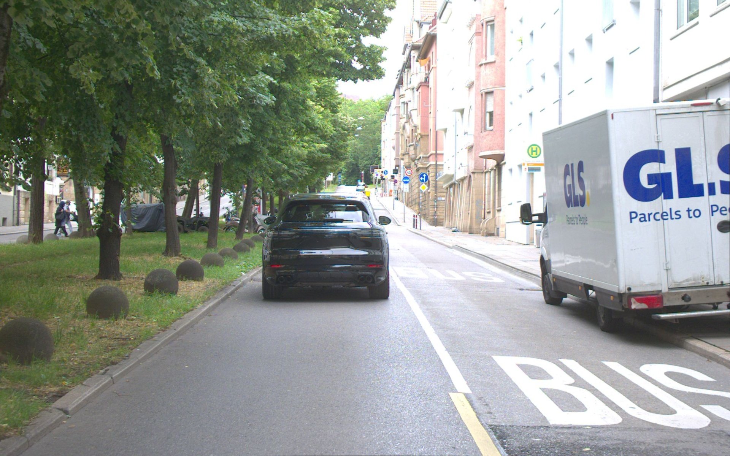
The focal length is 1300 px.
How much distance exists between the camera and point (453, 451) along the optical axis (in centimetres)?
836

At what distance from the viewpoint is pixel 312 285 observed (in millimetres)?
19086

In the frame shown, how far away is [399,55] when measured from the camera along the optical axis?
34.6 metres

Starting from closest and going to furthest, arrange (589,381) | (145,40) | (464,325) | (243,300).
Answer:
(589,381)
(145,40)
(464,325)
(243,300)

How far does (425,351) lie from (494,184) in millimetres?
52532

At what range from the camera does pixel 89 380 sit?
10.5 metres

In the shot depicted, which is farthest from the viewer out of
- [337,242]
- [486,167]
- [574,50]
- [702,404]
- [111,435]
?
[486,167]

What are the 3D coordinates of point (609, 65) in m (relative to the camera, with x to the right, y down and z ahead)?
(6.53, -4.16, 34.50)

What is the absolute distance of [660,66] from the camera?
93.9ft

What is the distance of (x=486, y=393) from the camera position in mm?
11136

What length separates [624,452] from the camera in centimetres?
845

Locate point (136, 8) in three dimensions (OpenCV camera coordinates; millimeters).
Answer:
(-2504, -2366, 14430)

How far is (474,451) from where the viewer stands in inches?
337

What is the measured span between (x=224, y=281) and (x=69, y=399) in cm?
1341

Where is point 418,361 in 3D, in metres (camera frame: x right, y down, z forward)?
(0.56, 1.37, 13.04)

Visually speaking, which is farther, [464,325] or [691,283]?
[464,325]

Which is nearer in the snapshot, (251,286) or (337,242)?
(337,242)

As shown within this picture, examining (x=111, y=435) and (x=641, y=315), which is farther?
(x=641, y=315)

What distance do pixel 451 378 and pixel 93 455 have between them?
4.70 meters

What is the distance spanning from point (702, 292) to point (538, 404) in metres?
5.03

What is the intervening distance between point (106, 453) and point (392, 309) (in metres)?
11.3

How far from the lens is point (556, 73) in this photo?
43934mm

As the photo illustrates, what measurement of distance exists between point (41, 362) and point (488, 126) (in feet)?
185
